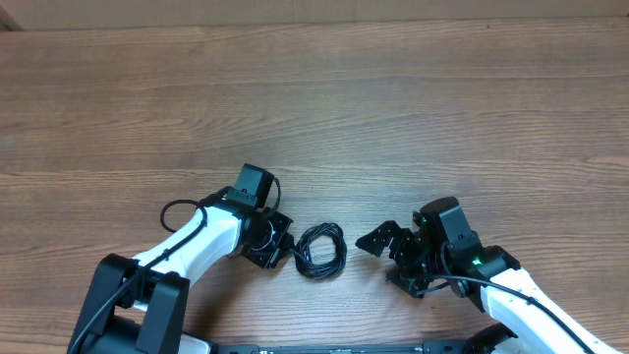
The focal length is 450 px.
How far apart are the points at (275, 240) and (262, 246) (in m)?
0.028
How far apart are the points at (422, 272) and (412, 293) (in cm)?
8.0
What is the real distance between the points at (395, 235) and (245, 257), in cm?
27.2
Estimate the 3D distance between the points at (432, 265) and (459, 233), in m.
0.082
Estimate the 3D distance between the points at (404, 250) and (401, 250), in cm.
0.8
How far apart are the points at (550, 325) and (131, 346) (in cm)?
44.9
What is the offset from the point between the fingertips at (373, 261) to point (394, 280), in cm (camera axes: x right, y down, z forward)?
3.8, 3.6, -0.2
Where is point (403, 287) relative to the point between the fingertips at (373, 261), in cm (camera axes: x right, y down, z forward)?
5.0, 4.3, -2.7
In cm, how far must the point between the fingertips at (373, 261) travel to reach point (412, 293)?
9.2
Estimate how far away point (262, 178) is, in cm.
73.5
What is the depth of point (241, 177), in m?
0.722
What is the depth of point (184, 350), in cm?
58.4
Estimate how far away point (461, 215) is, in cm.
65.5
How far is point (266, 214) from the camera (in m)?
0.828
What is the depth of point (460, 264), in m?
0.623
